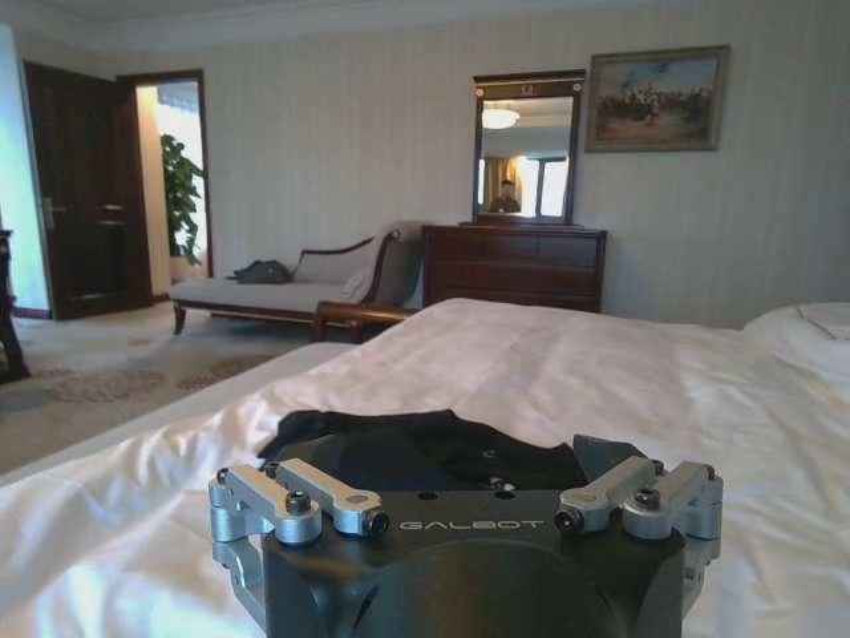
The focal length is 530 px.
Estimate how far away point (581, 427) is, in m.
0.812
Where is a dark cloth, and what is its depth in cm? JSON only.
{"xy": [272, 271], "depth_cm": 386.2}
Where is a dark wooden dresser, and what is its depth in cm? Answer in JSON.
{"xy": [529, 265], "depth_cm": 312.4}
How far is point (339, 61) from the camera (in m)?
3.683
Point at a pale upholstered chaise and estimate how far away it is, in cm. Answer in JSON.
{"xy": [376, 271], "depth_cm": 317.4}
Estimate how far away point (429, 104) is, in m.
3.545
